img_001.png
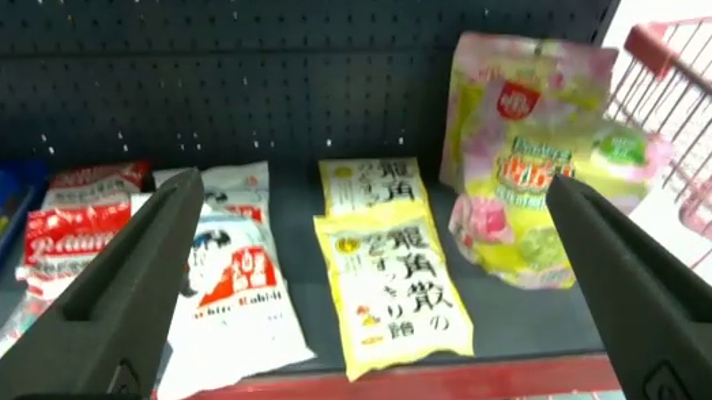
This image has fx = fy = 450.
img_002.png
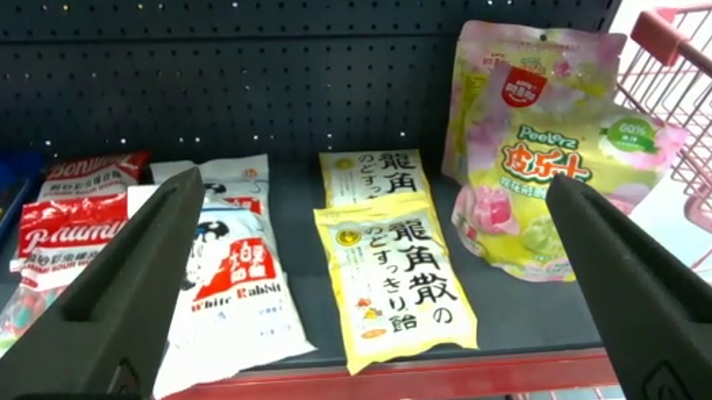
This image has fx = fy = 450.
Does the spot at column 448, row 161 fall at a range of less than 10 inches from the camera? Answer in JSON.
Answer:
{"result": false}
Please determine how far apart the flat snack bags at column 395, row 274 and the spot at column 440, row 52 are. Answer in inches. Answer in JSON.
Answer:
{"result_in": 8.6}
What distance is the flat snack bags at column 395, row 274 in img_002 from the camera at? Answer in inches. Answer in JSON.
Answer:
{"result_in": 15.0}
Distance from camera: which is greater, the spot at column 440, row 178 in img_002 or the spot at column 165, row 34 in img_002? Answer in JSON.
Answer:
{"result": "spot at column 440, row 178 in img_002"}
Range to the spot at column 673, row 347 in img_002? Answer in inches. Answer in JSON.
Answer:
{"result_in": 3.2}
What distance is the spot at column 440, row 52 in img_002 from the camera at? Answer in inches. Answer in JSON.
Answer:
{"result_in": 17.1}
